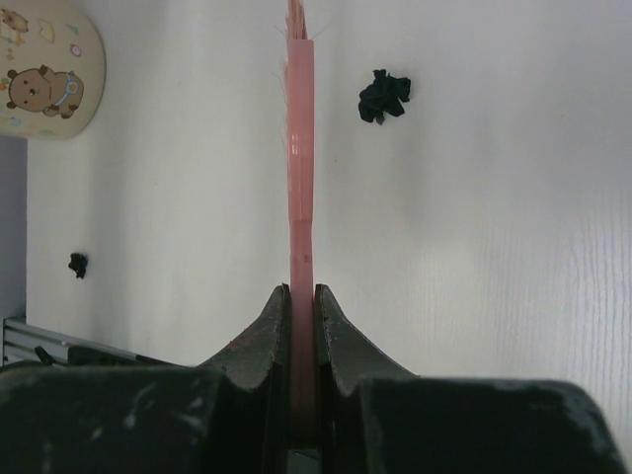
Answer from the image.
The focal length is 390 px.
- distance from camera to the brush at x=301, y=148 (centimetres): 13.8
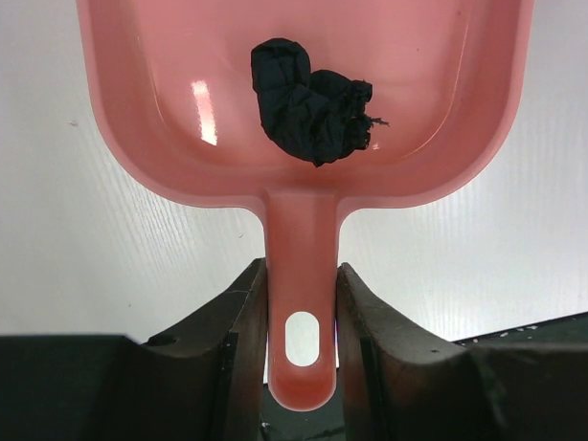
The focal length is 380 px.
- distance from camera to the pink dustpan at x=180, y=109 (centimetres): 14.7
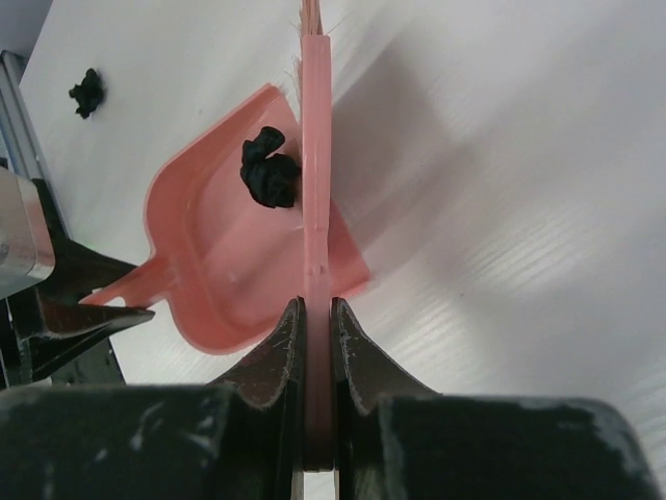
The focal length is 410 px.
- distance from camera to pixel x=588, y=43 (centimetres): 16.8
